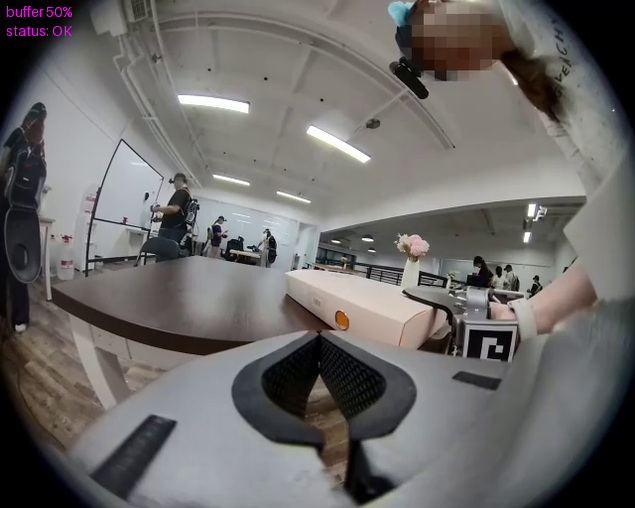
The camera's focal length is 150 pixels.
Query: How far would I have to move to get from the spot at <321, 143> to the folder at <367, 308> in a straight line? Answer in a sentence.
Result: The actual distance between the spot at <321, 143> and the folder at <367, 308> is close to 4.18 metres.
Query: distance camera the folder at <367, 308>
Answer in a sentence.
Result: From the lens, the folder at <367, 308> is about 0.16 metres away.
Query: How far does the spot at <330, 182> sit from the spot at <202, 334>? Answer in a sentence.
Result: The vector from the spot at <202, 334> to the spot at <330, 182> has a length of 5.66 metres.
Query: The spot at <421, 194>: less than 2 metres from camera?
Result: no
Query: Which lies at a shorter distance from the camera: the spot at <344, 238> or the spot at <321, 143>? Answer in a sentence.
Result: Weighing the spot at <344, 238> against the spot at <321, 143> for camera distance, the nearer is the spot at <321, 143>.
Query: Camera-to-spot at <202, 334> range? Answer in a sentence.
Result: The spot at <202, 334> sits 0.14 metres from the camera.
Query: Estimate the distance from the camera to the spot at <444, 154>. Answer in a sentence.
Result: The spot at <444, 154> lies at roughly 2.13 metres from the camera.
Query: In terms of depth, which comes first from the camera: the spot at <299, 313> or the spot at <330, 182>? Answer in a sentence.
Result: Between the spot at <299, 313> and the spot at <330, 182>, the one that comes first in depth is the spot at <299, 313>.
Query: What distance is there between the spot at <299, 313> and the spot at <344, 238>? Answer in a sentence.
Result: Taking depth into account, the spot at <299, 313> and the spot at <344, 238> are 5.78 metres apart.
